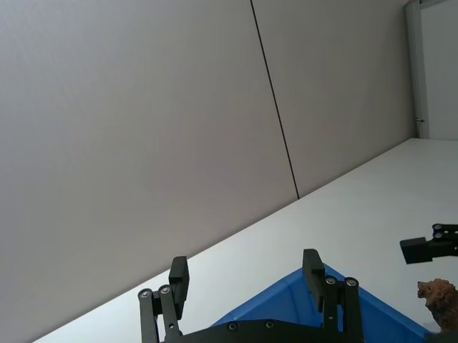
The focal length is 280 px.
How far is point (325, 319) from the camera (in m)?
0.138
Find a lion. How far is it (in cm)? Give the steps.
Position in the image: (439, 293)
Edge pixels: (437, 279), (437, 323)
Size in pixels = 323 - 279 = 44 px
Physical size ≈ 3.9 cm
Distance = focal length * physical size / size in pixels = 280 * 3.9 / 44 = 24.8 cm
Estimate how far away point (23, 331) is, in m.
0.436
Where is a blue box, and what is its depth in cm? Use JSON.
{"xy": [287, 301], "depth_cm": 31.8}
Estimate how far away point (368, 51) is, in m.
0.665
